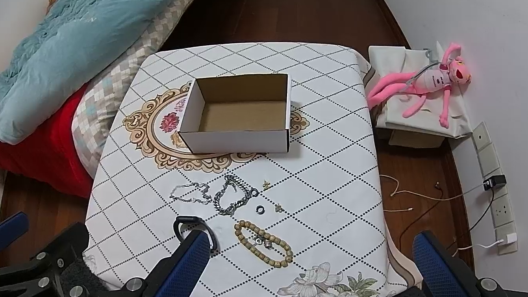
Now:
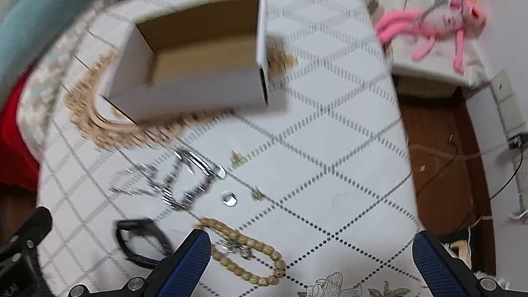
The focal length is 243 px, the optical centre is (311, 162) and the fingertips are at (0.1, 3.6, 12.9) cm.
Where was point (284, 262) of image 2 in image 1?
[292, 253]
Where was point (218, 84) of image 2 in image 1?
[259, 137]
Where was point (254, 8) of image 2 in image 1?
[284, 83]
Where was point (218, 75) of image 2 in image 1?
[261, 132]
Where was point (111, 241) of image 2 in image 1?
[166, 232]
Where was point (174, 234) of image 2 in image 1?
[218, 230]
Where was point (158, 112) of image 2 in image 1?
[214, 150]
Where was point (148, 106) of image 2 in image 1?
[207, 145]
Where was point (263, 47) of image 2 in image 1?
[289, 115]
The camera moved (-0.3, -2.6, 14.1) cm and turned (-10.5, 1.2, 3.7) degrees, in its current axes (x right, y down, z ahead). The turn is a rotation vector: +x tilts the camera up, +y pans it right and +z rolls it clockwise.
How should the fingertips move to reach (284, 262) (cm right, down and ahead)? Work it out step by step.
Same point in image 1: (292, 253)
Lens distortion: small
With the camera's turn undone = (292, 253) rotated by (10.5, -1.2, -3.7) degrees = (292, 206)
Disparity in y = 206 - 262 = -56 px
Pixels from centre = 206 - 162 = 44 px
Depth = (focal length × move down - pixels from centre × move ahead) / disparity = (243 × (-2.6) - 44 × 14.1) / (-56) = (-631.8 - 620.4) / (-56) = -1252.2 / (-56) = 22.4 cm
Right of the camera ≈ -2.6 cm
Down from the camera ≈ 9.8 cm
From the fingertips = (right, down, depth) - fingertips = (-2.6, 9.8, 22.4) - (0.1, 3.6, 12.9) = (-2.7, 6.2, 9.5) cm
Would the fingertips close on that exact spot? no
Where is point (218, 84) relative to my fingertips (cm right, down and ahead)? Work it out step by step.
Same point in image 1: (259, 137)
Lens distortion: too large to triangulate
Depth ≈ 21.3 cm
Right of the camera ≈ -9.0 cm
Down from the camera ≈ -7.5 cm
From the fingertips = (right, down, depth) - fingertips = (-9.0, -7.5, 21.3) - (0.1, 3.6, 12.9) = (-9.1, -11.1, 8.4) cm
Would the fingertips close on that exact spot? no
